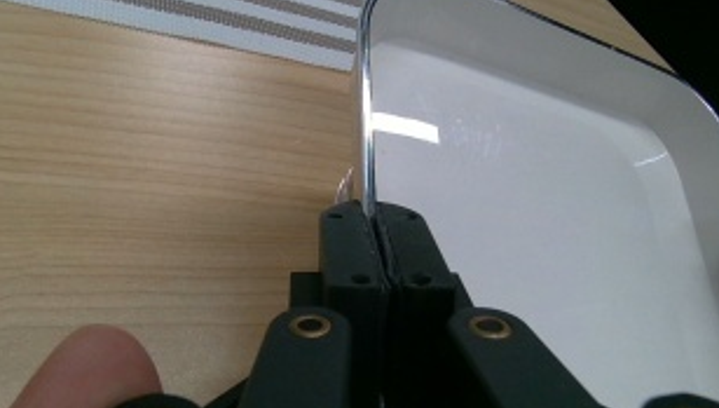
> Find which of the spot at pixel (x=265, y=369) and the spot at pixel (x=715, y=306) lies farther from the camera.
spot at pixel (x=715, y=306)
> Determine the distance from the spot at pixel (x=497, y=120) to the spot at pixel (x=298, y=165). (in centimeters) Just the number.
7.0
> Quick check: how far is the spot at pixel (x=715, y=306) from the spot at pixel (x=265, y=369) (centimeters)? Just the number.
17.5
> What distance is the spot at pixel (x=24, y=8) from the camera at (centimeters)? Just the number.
16.6
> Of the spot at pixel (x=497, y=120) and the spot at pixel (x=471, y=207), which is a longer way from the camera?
spot at pixel (x=497, y=120)
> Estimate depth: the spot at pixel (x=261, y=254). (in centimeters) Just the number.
14.6
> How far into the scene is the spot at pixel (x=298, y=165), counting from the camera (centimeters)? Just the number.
17.7
